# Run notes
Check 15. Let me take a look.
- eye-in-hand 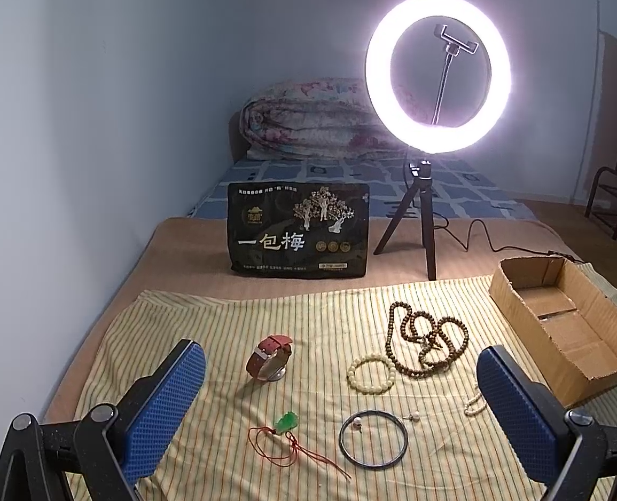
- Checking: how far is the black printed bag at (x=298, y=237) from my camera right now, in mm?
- approximately 547 mm
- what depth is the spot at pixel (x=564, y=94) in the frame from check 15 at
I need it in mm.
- approximately 1429 mm
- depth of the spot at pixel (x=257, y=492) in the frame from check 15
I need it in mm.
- approximately 242 mm
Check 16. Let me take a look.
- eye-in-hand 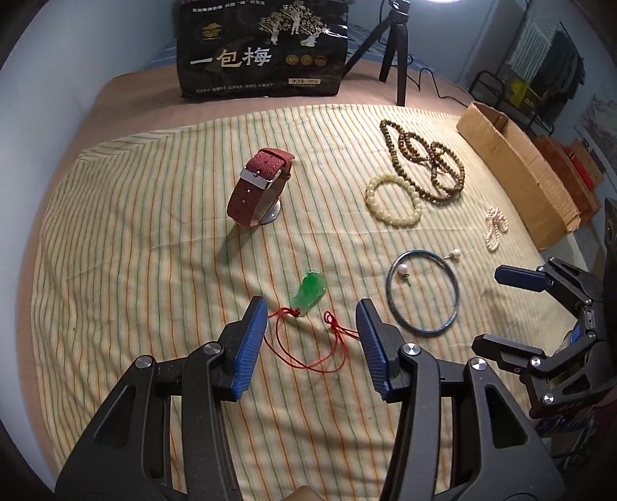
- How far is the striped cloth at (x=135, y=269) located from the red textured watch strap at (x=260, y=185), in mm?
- approximately 114 mm
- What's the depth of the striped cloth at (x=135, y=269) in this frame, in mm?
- approximately 141 mm
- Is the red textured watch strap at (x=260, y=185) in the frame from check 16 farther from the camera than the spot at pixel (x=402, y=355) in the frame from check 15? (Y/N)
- N
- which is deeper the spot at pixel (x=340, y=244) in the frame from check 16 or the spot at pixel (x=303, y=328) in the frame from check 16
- the spot at pixel (x=340, y=244) in the frame from check 16
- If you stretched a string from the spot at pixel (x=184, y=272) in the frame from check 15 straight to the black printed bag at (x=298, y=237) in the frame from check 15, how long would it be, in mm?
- approximately 216 mm
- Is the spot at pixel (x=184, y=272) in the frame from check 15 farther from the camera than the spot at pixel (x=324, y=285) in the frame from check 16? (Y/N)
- Y
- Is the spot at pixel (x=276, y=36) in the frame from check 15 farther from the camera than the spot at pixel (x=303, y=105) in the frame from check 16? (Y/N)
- Y
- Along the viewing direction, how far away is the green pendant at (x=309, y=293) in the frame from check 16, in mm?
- approximately 155 mm
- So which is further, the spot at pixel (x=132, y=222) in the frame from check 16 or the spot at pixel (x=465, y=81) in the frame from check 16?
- the spot at pixel (x=465, y=81) in the frame from check 16
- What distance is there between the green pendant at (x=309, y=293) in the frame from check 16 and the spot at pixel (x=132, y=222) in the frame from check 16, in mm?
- approximately 155 mm
